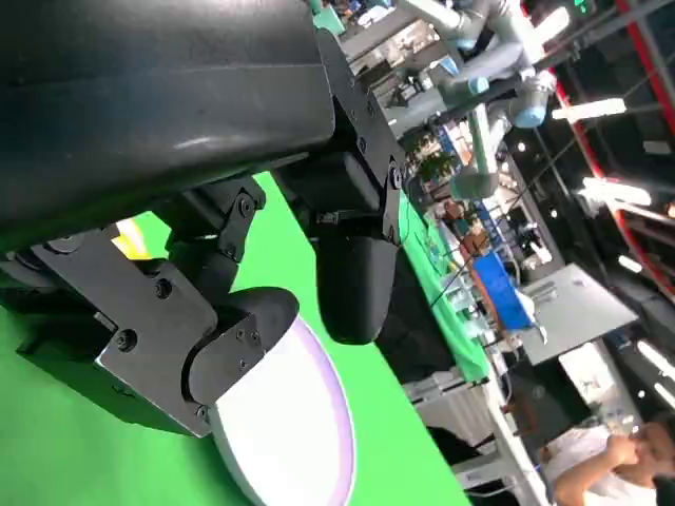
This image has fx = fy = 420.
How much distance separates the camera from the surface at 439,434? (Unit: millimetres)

The depth is 1690 mm.

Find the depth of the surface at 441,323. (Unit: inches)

Depth: 44.0 in.

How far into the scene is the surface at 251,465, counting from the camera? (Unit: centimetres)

Looks like 29.0 cm.

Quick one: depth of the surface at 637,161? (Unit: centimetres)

The surface at 637,161 sits about 460.7 cm away.

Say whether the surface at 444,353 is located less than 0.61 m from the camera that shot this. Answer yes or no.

No

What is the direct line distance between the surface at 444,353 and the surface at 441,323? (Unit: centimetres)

Just about 9.5 cm.

